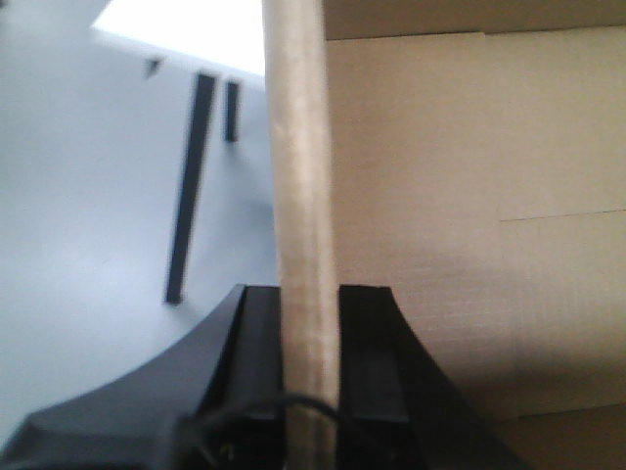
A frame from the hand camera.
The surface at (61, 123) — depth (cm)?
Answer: approx. 138.3 cm
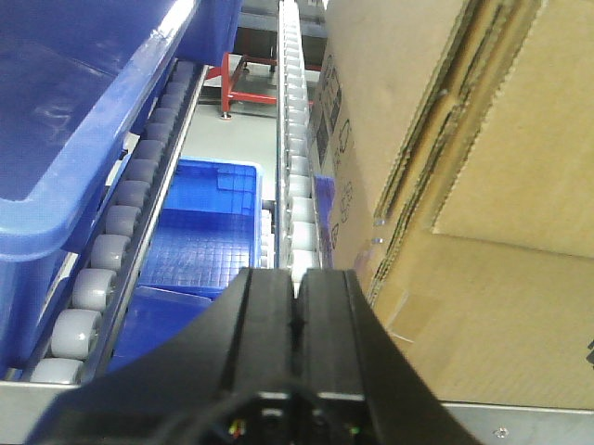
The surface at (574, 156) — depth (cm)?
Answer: approx. 16.9 cm
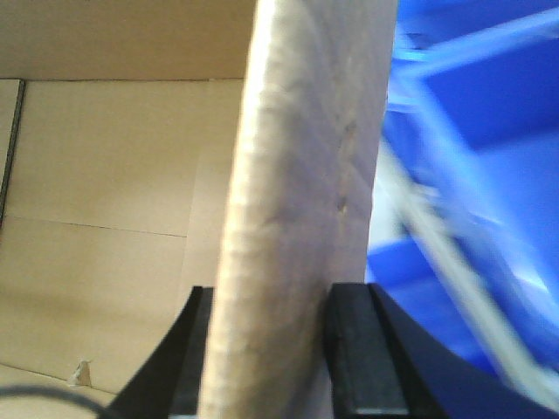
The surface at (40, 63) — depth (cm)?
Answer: approx. 36.3 cm
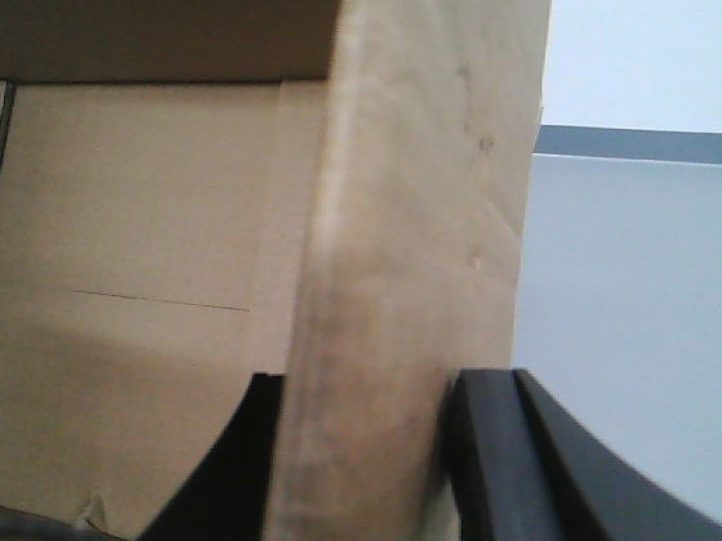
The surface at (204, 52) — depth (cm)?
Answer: approx. 34.6 cm
